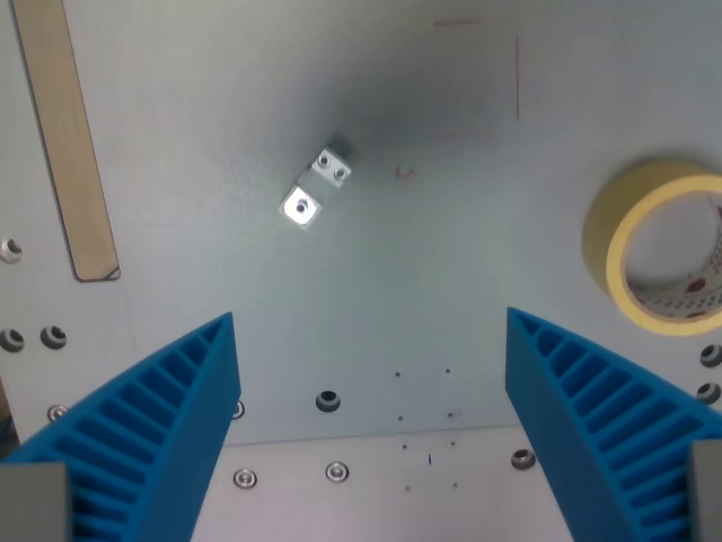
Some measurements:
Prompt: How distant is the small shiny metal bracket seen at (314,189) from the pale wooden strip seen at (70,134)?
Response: approx. 6.2 inches

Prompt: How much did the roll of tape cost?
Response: The photo can't tell me what the tape cost.

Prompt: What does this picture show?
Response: A grey metal surface with a small shiny metal piece, a roll of yellow tape and a flat tan strip lies between two blue ribbed gripper fingers.

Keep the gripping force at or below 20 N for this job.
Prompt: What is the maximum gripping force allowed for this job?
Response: 20 N

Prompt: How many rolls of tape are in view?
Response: There is one roll of tape.

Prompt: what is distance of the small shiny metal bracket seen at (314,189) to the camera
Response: approx. 16.8 inches

